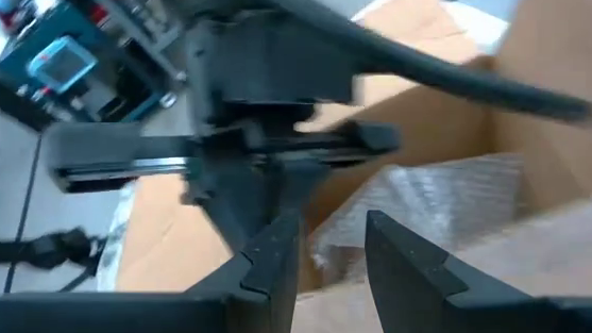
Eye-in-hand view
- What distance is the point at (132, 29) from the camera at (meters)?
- around 2.24 m
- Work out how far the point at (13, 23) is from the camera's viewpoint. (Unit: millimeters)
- around 2040 mm
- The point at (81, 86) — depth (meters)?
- around 2.40 m
